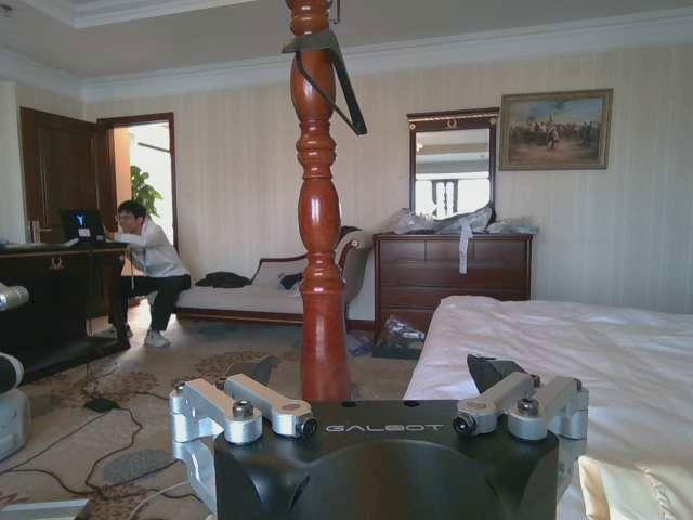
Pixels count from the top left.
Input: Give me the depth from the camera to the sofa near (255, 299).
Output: 341.7cm
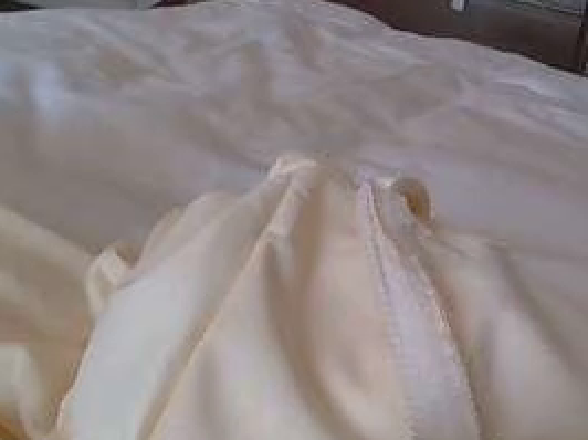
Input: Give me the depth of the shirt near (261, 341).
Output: 23.3cm
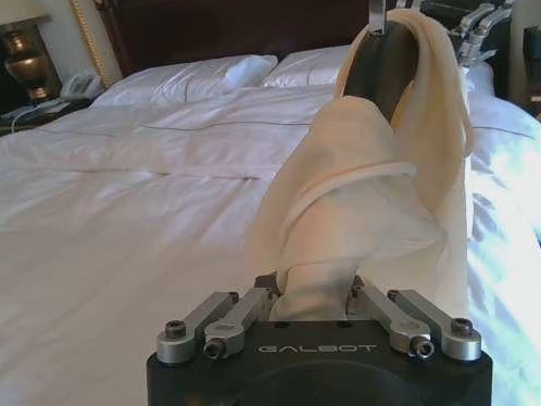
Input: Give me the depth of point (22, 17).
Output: 219.6cm
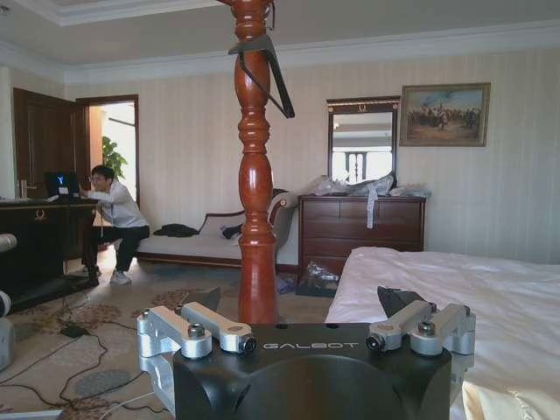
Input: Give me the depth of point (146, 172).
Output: 433.3cm
